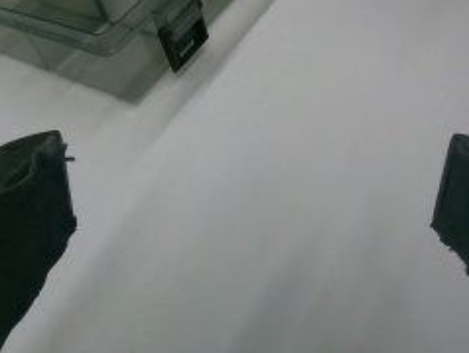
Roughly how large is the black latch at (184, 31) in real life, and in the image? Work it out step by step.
Physical size ≈ 2.7 cm
Edge pixels: (171, 0), (193, 51)
Size in pixels = sqrt((193 - 171)^2 + (51 - 0)^2) = 56 px
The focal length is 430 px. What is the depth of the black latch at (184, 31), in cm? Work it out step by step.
Depth = focal length * physical size / size in pixels = 430 * 2.7 / 56 = 20.7 cm
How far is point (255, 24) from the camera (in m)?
0.227
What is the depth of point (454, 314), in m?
0.128
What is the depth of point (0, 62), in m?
0.252
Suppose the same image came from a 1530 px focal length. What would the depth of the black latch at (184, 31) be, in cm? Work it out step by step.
Depth = focal length * physical size / size in pixels = 1530 * 2.7 / 56 = 73.8 cm
